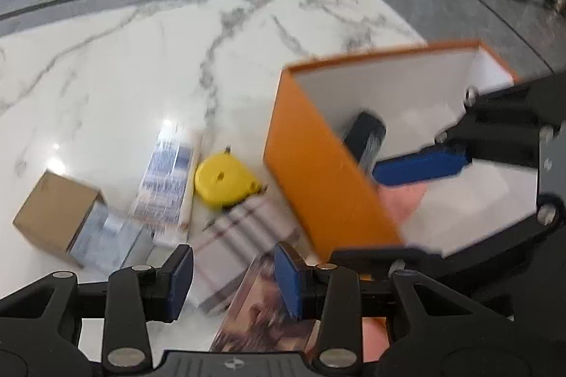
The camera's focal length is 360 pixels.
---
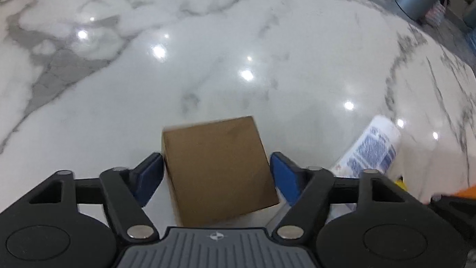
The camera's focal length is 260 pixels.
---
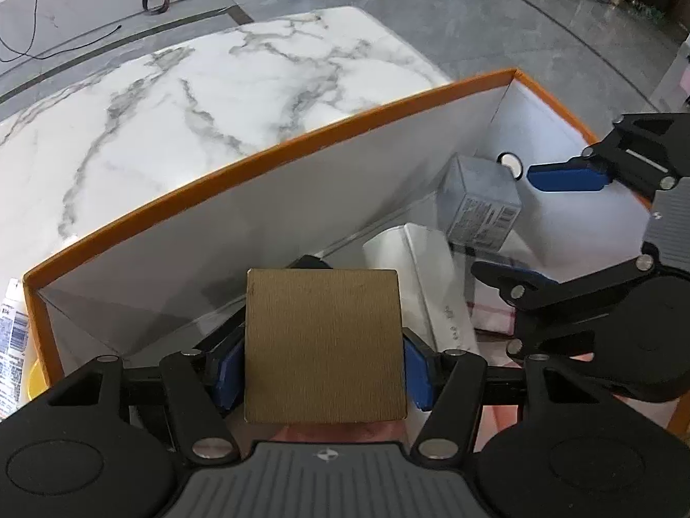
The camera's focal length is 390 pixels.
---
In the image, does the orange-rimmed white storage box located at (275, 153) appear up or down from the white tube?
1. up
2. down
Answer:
1
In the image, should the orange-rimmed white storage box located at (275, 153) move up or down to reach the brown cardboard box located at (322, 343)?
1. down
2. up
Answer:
1
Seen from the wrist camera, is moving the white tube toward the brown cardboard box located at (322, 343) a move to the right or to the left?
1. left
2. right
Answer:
2
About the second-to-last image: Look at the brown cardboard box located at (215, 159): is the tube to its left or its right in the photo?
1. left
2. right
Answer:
2
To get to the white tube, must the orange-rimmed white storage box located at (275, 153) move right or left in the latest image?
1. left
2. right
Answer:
1
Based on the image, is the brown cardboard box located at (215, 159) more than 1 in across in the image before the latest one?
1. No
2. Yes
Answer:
2
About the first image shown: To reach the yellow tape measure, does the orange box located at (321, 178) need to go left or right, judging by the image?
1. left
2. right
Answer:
1
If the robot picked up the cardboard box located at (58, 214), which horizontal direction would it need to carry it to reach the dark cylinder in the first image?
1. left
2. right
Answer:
2
